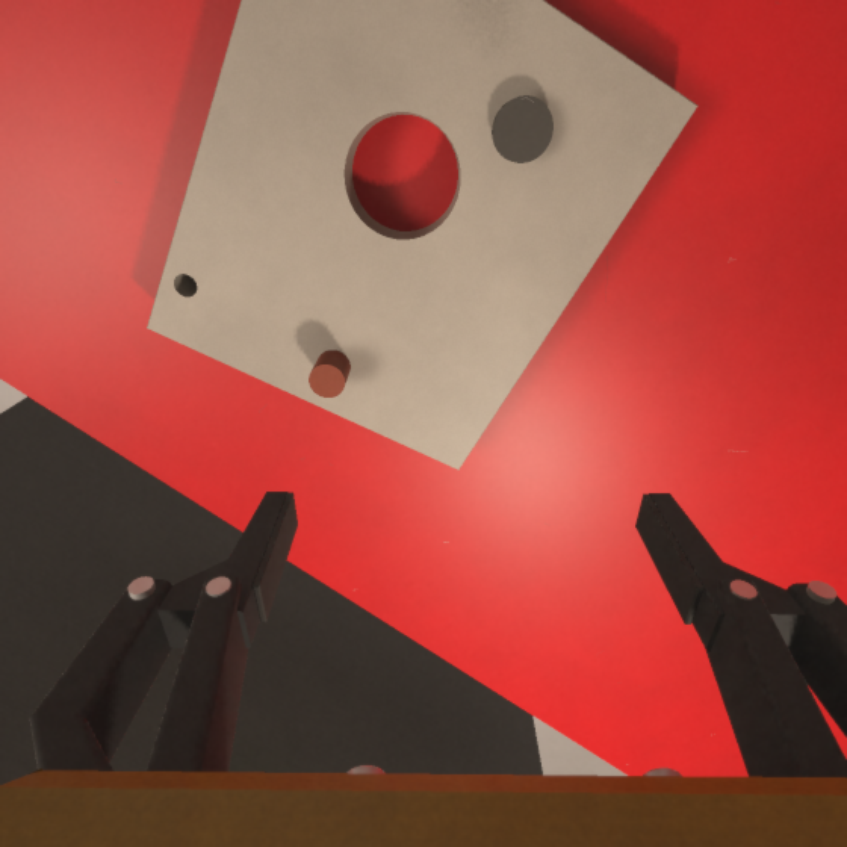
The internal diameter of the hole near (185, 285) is 1.0 centimetres.
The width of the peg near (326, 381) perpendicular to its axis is 1.6 centimetres.
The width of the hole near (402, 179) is 4.7 centimetres.
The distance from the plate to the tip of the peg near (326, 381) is 1.9 centimetres.
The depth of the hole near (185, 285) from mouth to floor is 1.7 centimetres.
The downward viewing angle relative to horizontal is 62 deg.
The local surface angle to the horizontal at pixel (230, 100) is 0 deg.
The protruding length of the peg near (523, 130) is 0.7 centimetres.
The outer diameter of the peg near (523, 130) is 2.3 centimetres.
